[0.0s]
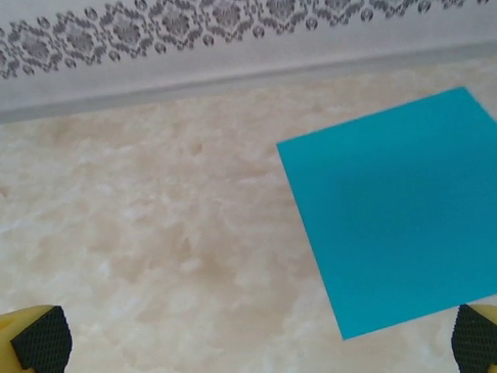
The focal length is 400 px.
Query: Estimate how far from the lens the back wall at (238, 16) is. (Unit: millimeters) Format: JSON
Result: {"result_mm": 436}
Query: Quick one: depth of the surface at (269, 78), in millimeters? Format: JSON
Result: {"result_mm": 477}
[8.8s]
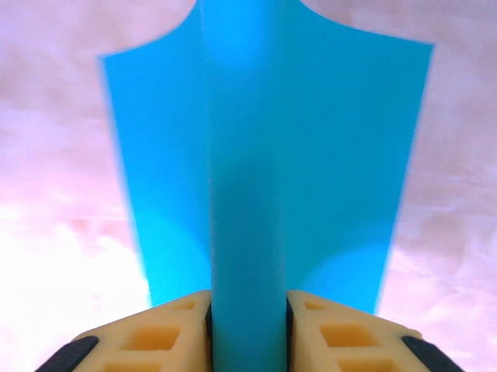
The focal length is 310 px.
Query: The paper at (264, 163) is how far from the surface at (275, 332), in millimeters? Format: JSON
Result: {"result_mm": 39}
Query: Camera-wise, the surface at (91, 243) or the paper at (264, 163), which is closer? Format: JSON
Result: {"result": "paper at (264, 163)"}
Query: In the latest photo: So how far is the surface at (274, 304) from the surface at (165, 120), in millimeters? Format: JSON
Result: {"result_mm": 90}
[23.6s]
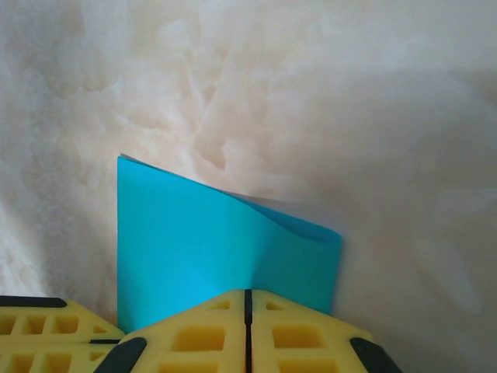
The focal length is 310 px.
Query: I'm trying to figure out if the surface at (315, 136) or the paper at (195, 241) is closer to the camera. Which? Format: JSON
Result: {"result": "surface at (315, 136)"}
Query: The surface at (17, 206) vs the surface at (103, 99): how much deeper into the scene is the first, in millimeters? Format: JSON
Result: {"result_mm": 80}
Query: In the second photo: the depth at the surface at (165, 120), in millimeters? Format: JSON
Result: {"result_mm": 129}
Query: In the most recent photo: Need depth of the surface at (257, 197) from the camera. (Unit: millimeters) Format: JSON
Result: {"result_mm": 89}
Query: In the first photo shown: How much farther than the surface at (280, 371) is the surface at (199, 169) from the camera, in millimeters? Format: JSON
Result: {"result_mm": 127}
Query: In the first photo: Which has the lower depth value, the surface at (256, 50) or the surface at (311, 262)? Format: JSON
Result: {"result": "surface at (311, 262)"}
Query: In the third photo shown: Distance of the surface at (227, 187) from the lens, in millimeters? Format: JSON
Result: {"result_mm": 95}
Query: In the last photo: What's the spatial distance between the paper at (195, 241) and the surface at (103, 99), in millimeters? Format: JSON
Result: {"result_mm": 73}
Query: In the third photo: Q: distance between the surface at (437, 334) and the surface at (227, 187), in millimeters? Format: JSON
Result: {"result_mm": 65}
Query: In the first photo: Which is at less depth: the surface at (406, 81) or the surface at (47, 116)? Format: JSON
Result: {"result": "surface at (406, 81)"}
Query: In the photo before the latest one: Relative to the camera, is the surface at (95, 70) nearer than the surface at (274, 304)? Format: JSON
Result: {"result": false}
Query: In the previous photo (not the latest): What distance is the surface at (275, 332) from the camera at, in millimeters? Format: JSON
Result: {"result_mm": 71}
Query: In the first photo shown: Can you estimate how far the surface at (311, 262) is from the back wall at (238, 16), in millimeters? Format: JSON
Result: {"result_mm": 279}
